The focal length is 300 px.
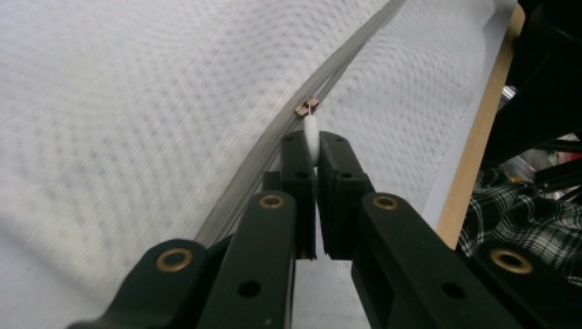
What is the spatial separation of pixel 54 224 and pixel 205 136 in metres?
0.068

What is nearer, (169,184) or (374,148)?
(169,184)

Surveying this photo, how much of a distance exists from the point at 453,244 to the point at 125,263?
18.4cm

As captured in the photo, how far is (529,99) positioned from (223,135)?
17.14 inches

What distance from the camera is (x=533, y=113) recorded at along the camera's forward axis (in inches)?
15.54

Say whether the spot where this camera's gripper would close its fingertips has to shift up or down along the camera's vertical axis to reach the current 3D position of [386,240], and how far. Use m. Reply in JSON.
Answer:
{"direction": "down", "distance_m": 0.020}

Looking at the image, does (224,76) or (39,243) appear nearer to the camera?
(39,243)

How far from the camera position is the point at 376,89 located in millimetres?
194

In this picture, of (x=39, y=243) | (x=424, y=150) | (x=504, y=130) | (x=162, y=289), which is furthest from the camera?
(x=504, y=130)

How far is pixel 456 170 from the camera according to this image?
0.700ft

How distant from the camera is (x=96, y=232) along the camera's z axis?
115 millimetres

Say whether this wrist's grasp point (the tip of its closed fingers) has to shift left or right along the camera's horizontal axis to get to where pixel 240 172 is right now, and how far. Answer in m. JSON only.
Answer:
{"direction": "left", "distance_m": 0.027}

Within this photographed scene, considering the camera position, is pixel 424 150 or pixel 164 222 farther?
pixel 424 150

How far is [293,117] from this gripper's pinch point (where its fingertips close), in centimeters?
5.1

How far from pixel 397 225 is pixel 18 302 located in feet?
0.409

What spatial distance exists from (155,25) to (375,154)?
0.470 ft

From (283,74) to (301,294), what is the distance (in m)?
0.110

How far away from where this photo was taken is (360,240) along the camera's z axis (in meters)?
0.079

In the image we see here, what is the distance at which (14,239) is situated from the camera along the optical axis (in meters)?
0.105

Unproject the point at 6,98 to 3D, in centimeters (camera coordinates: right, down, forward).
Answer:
(-11.5, -2.7, 12.0)

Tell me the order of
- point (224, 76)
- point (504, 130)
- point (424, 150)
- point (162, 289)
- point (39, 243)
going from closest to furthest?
point (162, 289) < point (39, 243) < point (224, 76) < point (424, 150) < point (504, 130)

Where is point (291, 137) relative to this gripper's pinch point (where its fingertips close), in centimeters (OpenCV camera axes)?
(-0.4, -0.6, 0.8)

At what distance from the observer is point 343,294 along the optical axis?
5.54 inches

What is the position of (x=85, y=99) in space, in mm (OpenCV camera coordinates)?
(-91, -29, 131)

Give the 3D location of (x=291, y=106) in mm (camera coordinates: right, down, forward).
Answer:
(0, -30, 154)

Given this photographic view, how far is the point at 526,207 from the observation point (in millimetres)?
306

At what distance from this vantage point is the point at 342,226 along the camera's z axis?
85 mm
